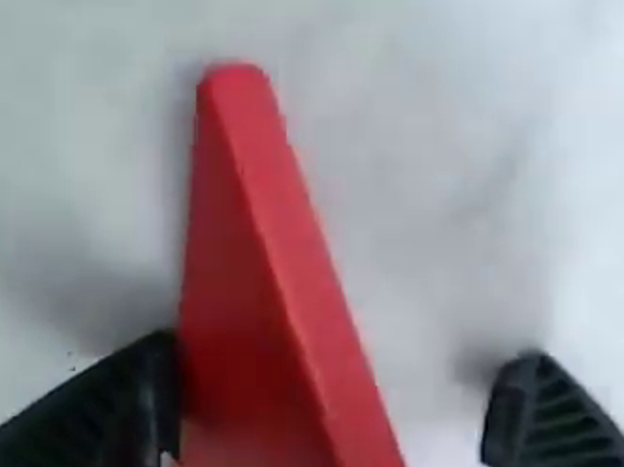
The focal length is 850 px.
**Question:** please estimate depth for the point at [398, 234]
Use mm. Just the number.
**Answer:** 104

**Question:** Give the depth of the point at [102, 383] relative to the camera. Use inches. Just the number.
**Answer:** 4

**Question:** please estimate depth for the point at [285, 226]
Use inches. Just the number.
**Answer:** 4

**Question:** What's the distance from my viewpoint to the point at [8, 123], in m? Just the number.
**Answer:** 0.10

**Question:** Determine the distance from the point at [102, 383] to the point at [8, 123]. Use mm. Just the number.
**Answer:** 35

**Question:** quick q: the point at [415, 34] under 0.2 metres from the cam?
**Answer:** Yes

